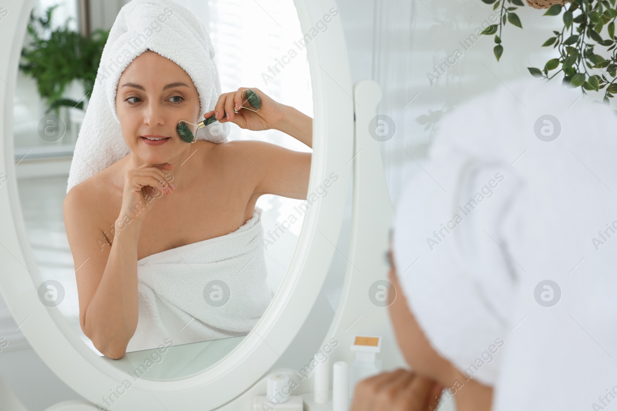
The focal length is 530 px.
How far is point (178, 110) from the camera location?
634mm

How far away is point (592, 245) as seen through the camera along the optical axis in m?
0.24

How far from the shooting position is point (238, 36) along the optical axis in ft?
2.15

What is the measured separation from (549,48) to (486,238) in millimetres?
914

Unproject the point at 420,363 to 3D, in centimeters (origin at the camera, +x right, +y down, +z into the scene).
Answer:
(6, 9, 30)

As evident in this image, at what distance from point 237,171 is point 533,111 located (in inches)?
18.9

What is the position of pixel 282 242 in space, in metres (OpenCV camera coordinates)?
(-0.04, 0.05, 0.72)

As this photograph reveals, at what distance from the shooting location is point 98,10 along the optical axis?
589mm

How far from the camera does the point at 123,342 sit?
0.64 metres

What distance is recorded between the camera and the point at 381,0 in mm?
869

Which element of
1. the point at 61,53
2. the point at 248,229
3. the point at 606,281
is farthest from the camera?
the point at 248,229

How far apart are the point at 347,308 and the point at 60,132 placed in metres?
0.45

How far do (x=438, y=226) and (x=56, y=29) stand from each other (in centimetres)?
52

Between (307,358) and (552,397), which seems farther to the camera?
(307,358)

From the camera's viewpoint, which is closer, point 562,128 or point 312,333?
point 562,128

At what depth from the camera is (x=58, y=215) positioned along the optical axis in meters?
0.59

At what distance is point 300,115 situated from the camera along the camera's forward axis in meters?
0.73

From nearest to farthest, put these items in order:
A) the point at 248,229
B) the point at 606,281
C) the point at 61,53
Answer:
the point at 606,281
the point at 61,53
the point at 248,229

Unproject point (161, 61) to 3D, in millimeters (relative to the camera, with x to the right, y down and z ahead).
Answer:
(-170, -167, 609)

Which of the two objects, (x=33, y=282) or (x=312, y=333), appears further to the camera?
(x=312, y=333)

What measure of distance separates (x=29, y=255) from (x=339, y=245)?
426 millimetres

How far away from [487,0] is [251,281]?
1.99 feet

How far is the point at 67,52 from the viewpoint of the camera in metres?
0.58
